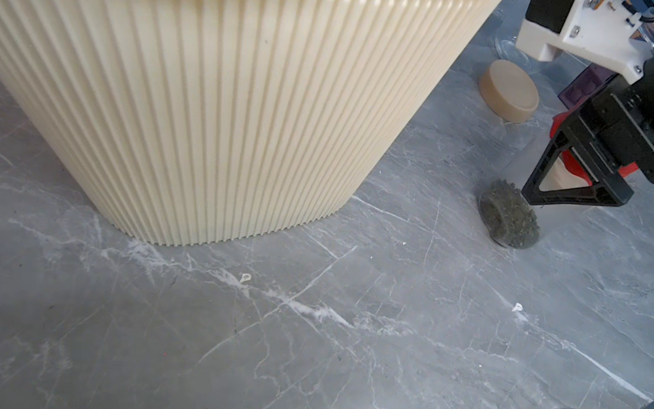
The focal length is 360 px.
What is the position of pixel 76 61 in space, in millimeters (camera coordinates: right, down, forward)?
(-73, -39, 125)

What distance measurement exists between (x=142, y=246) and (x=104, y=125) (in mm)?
128

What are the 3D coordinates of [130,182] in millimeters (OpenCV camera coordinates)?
(-89, -9, 188)

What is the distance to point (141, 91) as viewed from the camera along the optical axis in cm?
13.7

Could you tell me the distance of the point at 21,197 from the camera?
0.261m

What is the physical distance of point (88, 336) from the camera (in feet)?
0.765

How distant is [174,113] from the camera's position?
148 millimetres

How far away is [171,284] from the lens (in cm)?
25.6

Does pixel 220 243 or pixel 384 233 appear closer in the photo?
pixel 220 243

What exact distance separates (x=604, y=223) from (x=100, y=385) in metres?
0.509

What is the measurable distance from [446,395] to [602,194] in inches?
7.30

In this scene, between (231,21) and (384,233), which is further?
(384,233)

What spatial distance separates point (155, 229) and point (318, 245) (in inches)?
4.38

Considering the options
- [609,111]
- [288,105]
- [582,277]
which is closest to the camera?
[288,105]

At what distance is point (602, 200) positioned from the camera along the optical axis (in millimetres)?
233

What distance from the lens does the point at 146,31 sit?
0.118m

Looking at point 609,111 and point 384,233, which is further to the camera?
point 384,233

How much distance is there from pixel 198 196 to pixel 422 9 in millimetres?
142

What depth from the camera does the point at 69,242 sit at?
25.5 cm

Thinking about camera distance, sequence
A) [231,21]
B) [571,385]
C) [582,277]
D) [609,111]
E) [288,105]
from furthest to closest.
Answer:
[582,277] > [571,385] > [609,111] > [288,105] > [231,21]

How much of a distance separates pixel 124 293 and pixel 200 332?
5.1cm

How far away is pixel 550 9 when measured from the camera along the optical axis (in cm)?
24.5

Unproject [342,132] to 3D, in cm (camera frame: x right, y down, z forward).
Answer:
(1.0, -3.5, 19.2)
